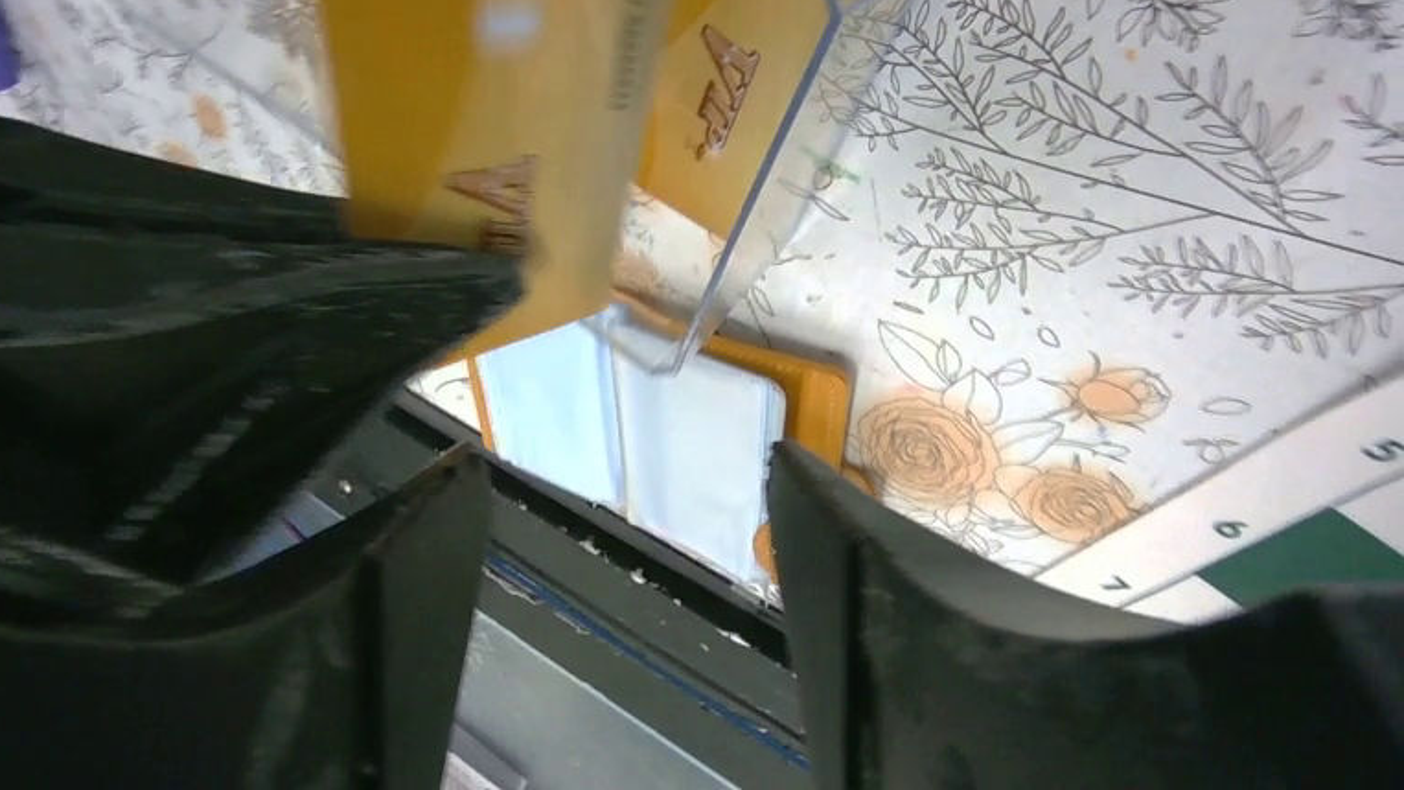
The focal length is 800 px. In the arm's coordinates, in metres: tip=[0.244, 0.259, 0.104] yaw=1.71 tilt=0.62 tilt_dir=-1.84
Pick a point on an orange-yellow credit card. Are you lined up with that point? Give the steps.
Orange-yellow credit card: at (490, 48)
Spot straight below the gripper: (826, 244)
Error right in the image ≈ -0.025 m
Error up in the image ≈ 0.070 m
Image right, in the arm's axes = (cos(yaw), sin(yaw)) = (cos(1.71), sin(1.71)) = (-0.139, 0.990)
Image up, in the arm's axes = (-sin(yaw), cos(yaw)) = (-0.990, -0.139)
Move = error right × image right + error up × image up = -0.025 × (-0.139, 0.990) + 0.070 × (-0.990, -0.139) = (-0.066, -0.034) m
Target = tip + move = (0.244, 0.259) + (-0.066, -0.034) = (0.178, 0.225) m
Length of the move = √((-0.066)² + (-0.034)²) = 0.074 m
Lined up (within 0.02 m)? 0.074 ≥ 0.02, so no
